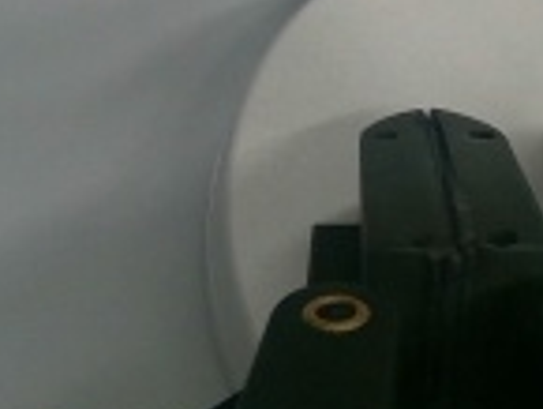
Compare the depth of pixel [230, 324] and pixel [80, 35]; which is closer to the camera?
Pixel [230, 324], I think.
camera to pixel [200, 148] distance pls
Depth: 14.4 cm.
Depth to pixel [320, 354], please.
Maybe 6.7 cm.
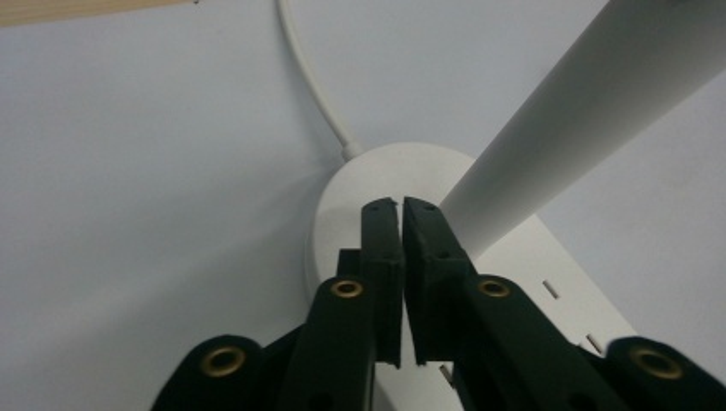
Compare the depth of the stem near [565, 110] and pixel [423, 374]; which is closer to the camera?
The stem near [565, 110], I think.
camera to pixel [125, 86] distance pls
Depth: 17.9 cm.
Depth to pixel [360, 149], please.
Maybe 17.2 cm.
